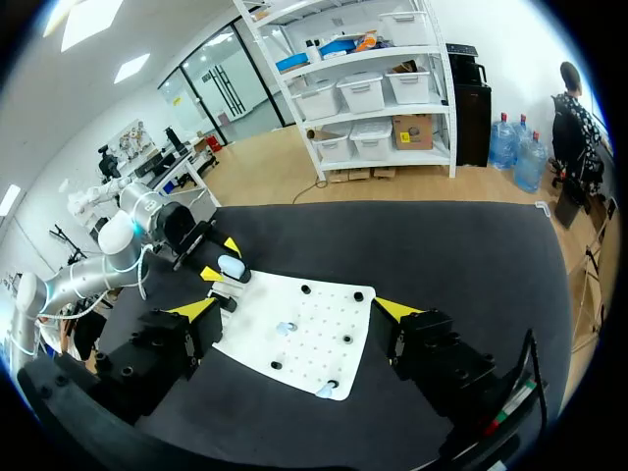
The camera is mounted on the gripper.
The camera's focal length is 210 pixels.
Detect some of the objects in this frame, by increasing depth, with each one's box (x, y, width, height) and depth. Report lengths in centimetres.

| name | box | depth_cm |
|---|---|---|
| light blue plastic piece | [315, 382, 20, 16] | 18.9 |
| white pegboard | [214, 271, 161, 129] | 25.5 |
| light blue plastic piece | [218, 255, 27, 25] | 32.4 |
| white storage bin | [386, 70, 44, 34] | 98.5 |
| white storage bin | [337, 73, 48, 41] | 106.7 |
| white metal shelf | [303, 92, 146, 37] | 111.6 |
| white storage bin | [292, 80, 48, 40] | 123.8 |
| white metal shelf | [320, 135, 130, 36] | 129.7 |
| cardboard box | [392, 115, 41, 35] | 130.6 |
| white storage bin | [349, 118, 44, 43] | 135.9 |
| white storage bin | [313, 123, 43, 39] | 154.7 |
| cardboard box | [373, 167, 23, 12] | 157.3 |
| cardboard box | [348, 168, 23, 13] | 165.3 |
| cardboard box | [327, 170, 22, 13] | 176.1 |

